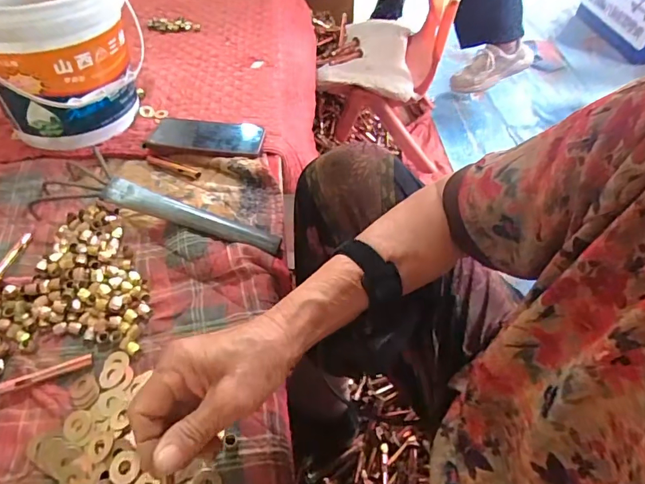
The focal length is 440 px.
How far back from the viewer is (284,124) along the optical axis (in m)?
0.690

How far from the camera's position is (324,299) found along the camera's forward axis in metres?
0.335

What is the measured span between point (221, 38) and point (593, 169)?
0.773 meters

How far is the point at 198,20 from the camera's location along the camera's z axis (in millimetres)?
878

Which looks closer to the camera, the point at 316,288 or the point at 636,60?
the point at 316,288

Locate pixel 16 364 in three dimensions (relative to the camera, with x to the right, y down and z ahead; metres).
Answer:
(-0.304, 0.120, 0.434)

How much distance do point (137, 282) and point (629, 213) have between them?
44.2cm

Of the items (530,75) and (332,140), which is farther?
(530,75)

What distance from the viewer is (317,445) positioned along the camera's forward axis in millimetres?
746

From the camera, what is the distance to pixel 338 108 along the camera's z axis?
3.877ft

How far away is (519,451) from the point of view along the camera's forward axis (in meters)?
0.326

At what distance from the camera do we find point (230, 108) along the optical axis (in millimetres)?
677

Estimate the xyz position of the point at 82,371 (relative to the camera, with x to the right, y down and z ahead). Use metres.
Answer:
(-0.236, 0.125, 0.431)

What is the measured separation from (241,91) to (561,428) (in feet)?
2.040

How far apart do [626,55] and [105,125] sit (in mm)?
1941

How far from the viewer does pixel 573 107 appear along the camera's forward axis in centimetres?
158.9

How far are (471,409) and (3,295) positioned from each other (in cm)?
48.4

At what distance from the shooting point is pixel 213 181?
0.573 meters

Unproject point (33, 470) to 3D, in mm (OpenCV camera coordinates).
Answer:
(-248, 194, 382)

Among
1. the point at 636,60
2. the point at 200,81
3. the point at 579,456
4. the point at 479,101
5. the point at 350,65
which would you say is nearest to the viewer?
the point at 579,456

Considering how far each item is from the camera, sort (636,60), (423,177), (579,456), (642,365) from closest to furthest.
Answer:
(642,365), (579,456), (423,177), (636,60)

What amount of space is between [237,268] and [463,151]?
3.571 feet

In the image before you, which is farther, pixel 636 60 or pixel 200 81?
pixel 636 60
